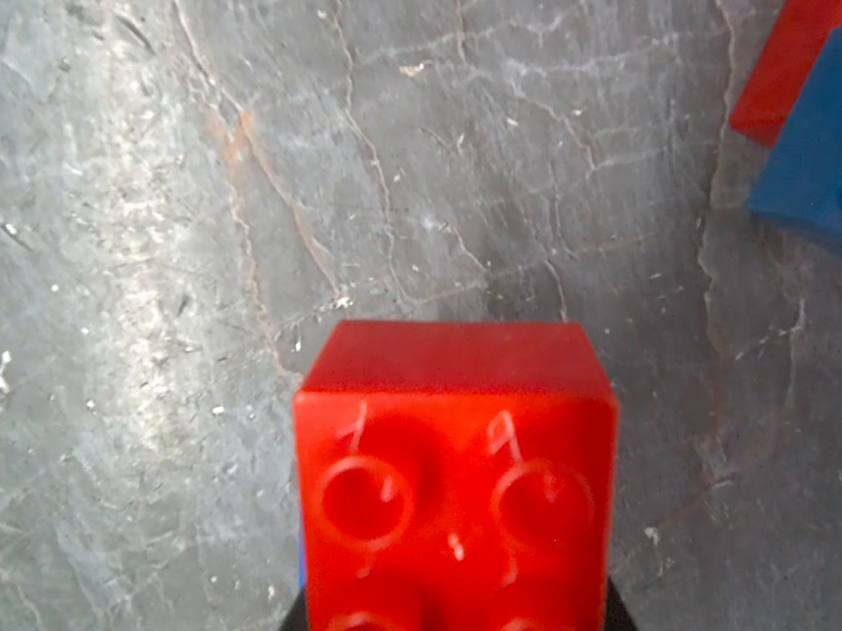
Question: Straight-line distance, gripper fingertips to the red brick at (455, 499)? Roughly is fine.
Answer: Something like 5 centimeters.

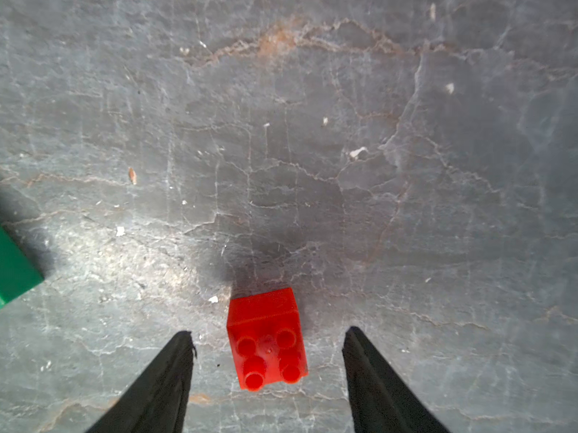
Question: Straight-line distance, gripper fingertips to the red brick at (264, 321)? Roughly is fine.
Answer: Something like 1 centimeter.

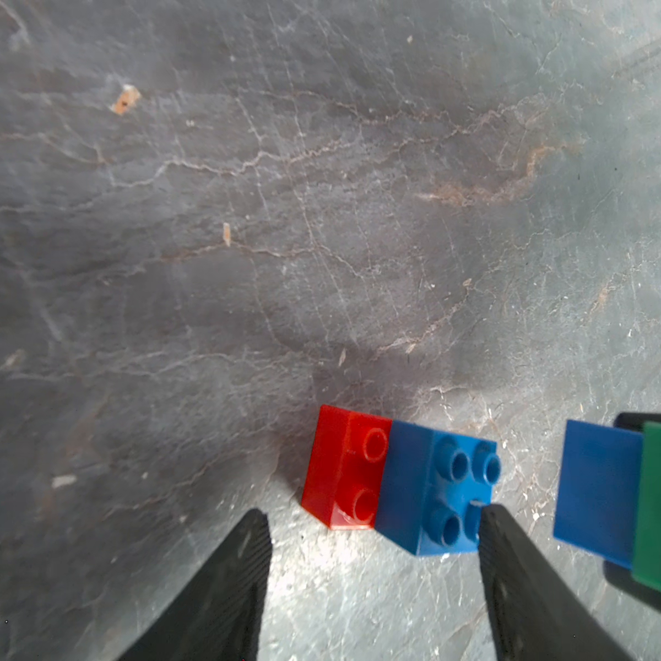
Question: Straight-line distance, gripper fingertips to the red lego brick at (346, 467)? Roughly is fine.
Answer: Something like 2 centimeters.

